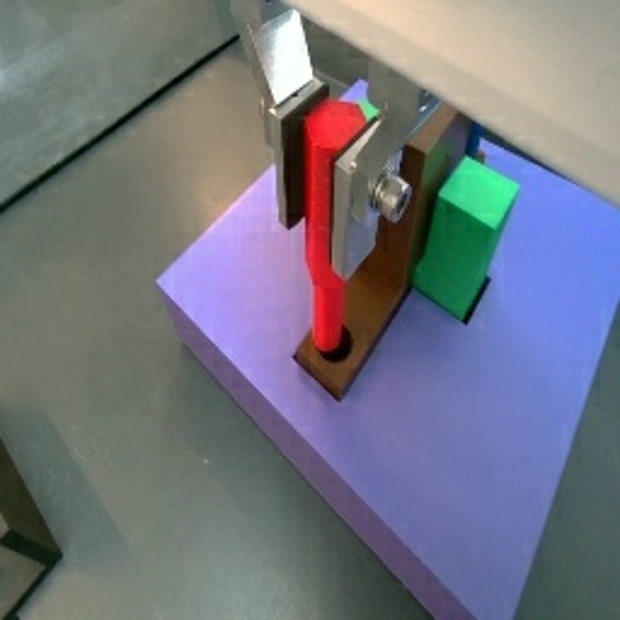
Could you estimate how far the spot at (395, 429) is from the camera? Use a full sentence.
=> From where the picture was taken, the spot at (395, 429) is about 7.5 in away.
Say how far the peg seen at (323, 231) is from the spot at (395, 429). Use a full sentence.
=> The peg seen at (323, 231) and the spot at (395, 429) sit about 3.5 in from each other.
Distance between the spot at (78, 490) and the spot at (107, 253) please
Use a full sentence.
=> The distance separating the spot at (78, 490) and the spot at (107, 253) is roughly 6.2 in.
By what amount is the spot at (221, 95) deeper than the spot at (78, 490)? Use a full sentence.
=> Compared with the spot at (78, 490), the spot at (221, 95) is farther from the lens by 7.9 in.
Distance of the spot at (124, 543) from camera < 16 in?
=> yes
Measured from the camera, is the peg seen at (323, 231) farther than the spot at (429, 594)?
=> no
